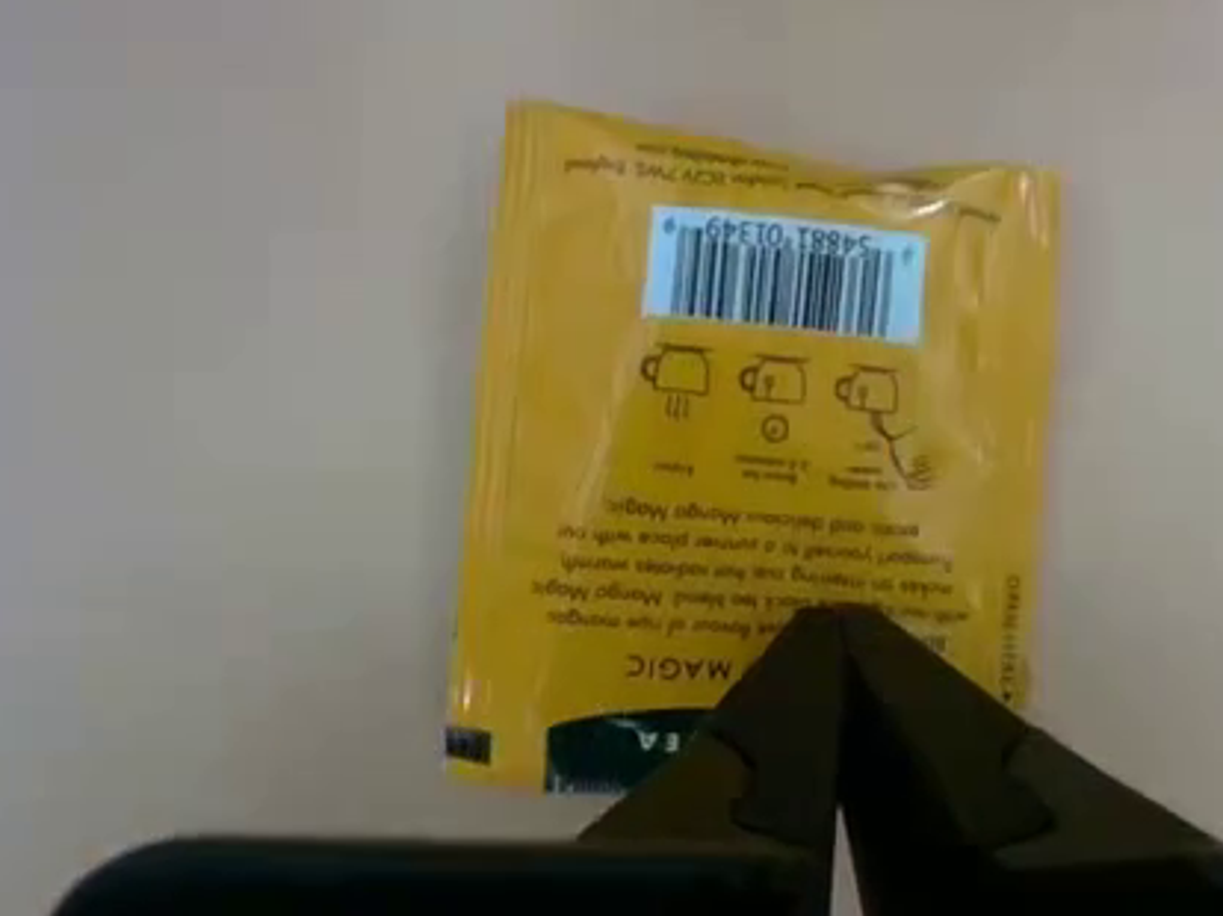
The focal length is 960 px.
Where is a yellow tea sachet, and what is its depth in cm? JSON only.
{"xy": [757, 432], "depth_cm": 10.7}
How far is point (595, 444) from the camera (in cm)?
10.5
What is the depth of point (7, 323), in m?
0.106
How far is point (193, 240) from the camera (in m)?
0.108
